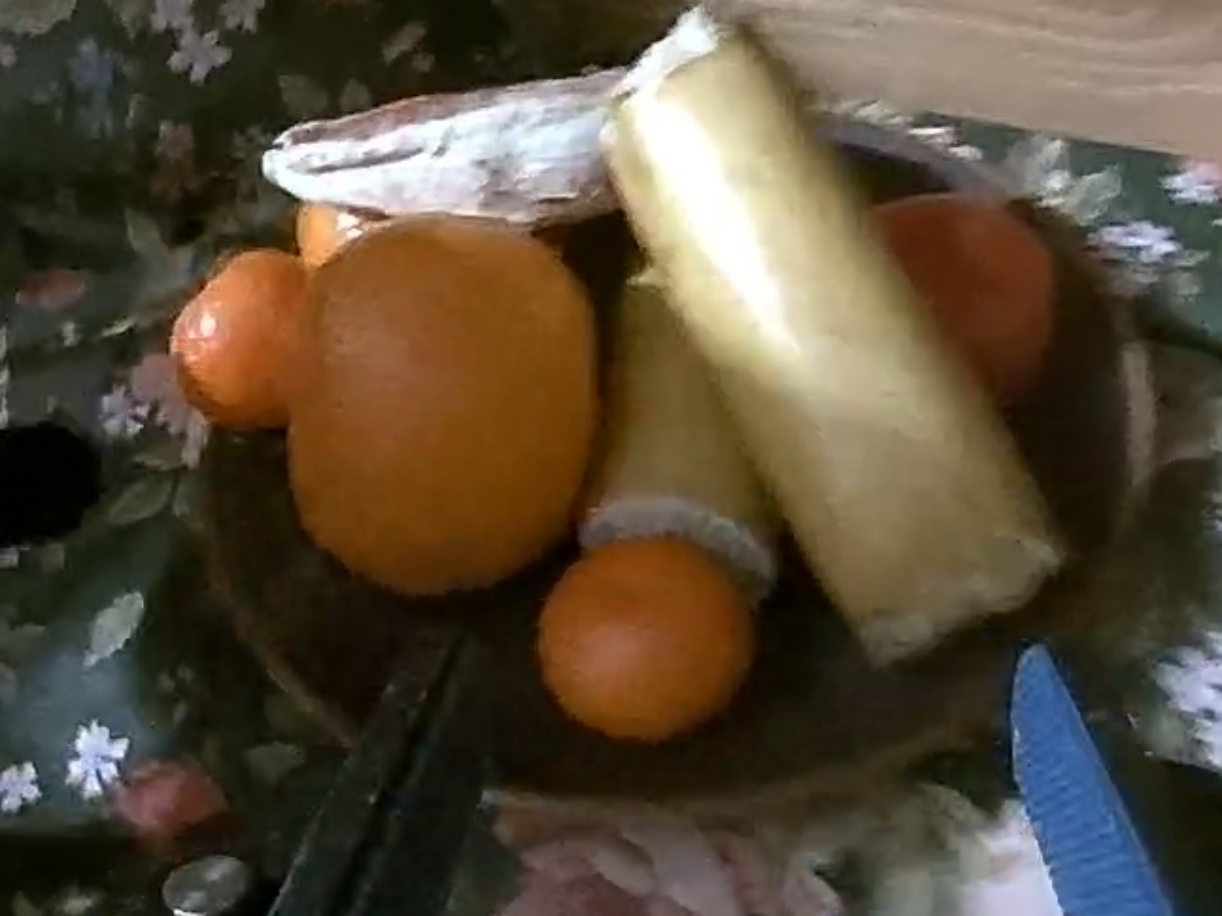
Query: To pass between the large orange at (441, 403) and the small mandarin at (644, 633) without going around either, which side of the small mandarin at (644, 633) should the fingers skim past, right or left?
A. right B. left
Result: B
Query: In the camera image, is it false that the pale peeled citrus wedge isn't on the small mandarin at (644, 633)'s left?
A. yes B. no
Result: A
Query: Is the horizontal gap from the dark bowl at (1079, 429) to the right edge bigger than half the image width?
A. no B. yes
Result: A
